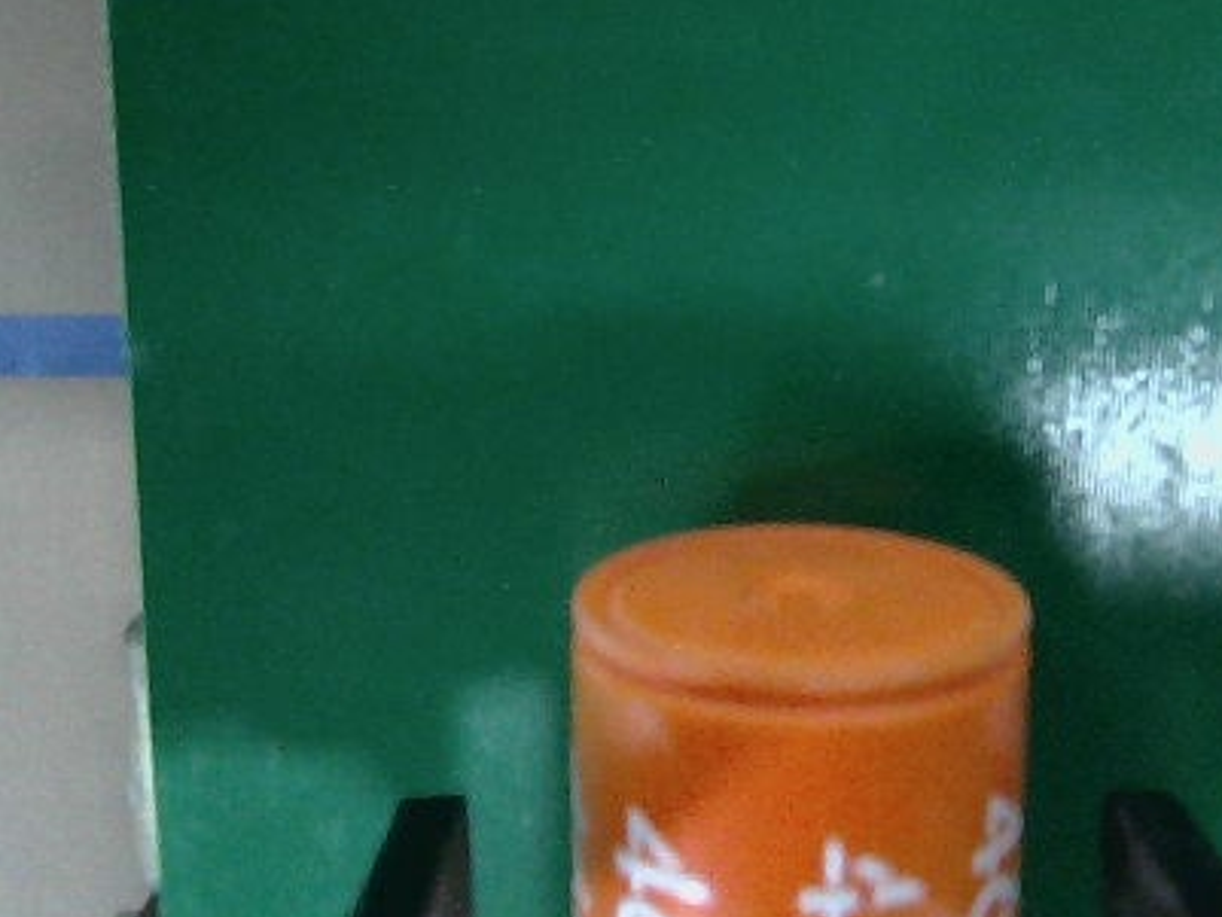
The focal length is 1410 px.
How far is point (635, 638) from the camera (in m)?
0.133
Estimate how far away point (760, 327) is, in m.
0.160
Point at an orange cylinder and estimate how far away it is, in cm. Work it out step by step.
Position in the image: (796, 696)
Endpoints: (574, 793), (1022, 793)
Size in pixels = 1022 - 574 = 448 px
True size: about 4.3 cm
Distance = focal length * true size / size in pixels = 1410 * 4.3 / 448 = 13.5 cm
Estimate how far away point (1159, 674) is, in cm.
16.8
